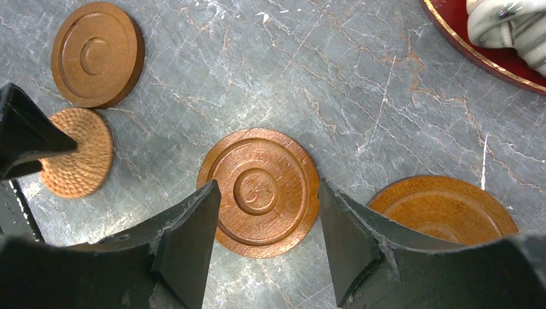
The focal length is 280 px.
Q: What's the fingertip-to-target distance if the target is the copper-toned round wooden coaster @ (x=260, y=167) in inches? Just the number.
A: 3.5
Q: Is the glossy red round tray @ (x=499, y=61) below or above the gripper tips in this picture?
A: above
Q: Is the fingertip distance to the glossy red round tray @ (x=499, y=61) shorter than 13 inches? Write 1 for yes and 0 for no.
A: 1
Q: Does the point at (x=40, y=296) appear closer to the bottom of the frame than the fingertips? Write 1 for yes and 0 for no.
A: 1
